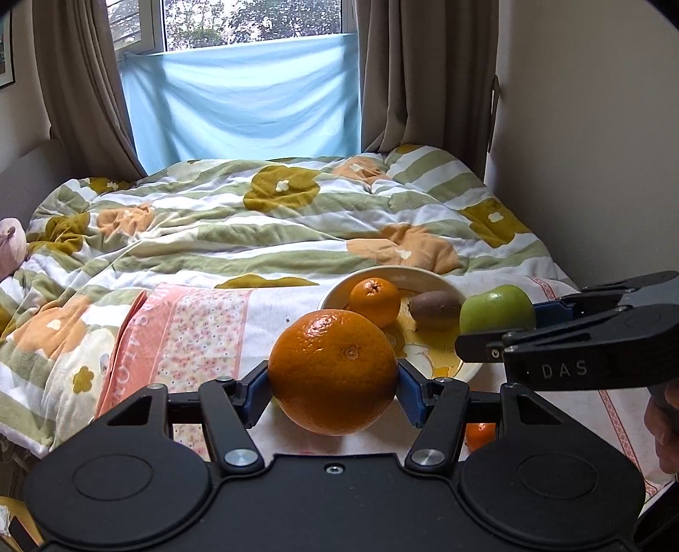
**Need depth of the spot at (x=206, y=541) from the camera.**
3.7 centimetres

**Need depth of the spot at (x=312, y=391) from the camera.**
11.3 centimetres

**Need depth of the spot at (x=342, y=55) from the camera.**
113.5 centimetres

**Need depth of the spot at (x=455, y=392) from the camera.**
9.4 centimetres

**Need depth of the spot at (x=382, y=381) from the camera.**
11.8 centimetres

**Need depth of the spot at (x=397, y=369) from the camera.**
12.6 centimetres

